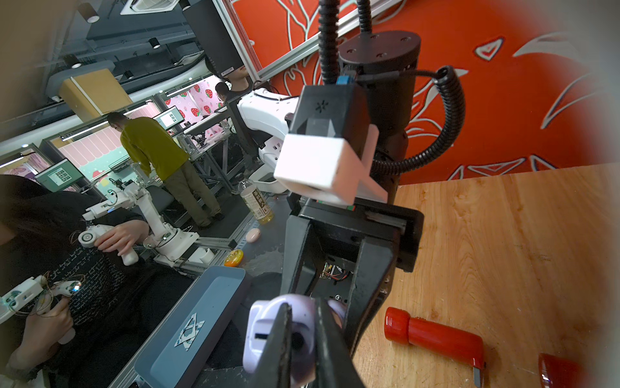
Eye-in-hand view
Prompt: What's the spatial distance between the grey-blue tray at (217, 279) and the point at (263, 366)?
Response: roughly 69.0 cm

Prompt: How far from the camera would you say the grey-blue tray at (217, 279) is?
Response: The depth is 66.9 cm.

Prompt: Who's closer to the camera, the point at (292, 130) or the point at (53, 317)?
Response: The point at (292, 130) sits closer.

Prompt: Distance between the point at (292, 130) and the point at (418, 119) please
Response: Best guess: 57.5 cm.

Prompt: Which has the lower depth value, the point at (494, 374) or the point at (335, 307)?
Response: Pretty sure it's the point at (335, 307).

